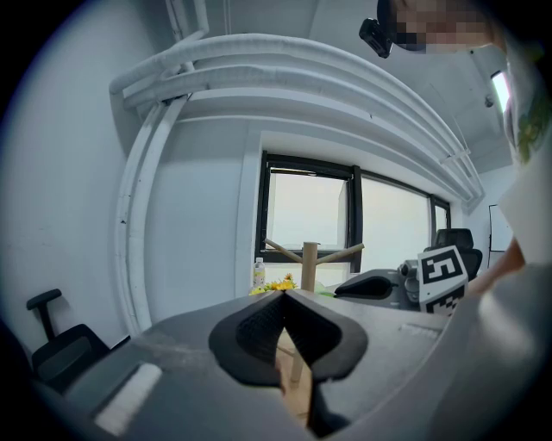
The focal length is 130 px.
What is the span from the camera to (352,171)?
1.140 m

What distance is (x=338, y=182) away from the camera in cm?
119.8

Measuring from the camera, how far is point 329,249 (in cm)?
114.7

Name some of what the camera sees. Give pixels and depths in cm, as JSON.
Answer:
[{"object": "mug tree", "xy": [310, 263], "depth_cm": 17.7}]

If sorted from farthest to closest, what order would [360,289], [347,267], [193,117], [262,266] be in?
1. [347,267]
2. [193,117]
3. [262,266]
4. [360,289]

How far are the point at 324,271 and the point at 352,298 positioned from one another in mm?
1056

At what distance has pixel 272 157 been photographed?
1095 millimetres

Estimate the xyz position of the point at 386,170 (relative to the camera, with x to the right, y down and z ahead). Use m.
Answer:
(1.156, -0.544, 1.091)

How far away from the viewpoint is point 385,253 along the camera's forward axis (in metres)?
1.167

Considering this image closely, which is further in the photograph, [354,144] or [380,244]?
[380,244]

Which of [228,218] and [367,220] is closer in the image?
[228,218]

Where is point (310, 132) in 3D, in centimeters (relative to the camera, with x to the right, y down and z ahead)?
(24.6, -67.2, 84.2)

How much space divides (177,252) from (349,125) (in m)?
1.641

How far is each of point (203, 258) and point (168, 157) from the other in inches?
31.56

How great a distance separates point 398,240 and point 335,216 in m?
0.908

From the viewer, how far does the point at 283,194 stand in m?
1.149

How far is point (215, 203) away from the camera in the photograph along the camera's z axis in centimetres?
75.2

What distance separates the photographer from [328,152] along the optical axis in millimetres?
1005
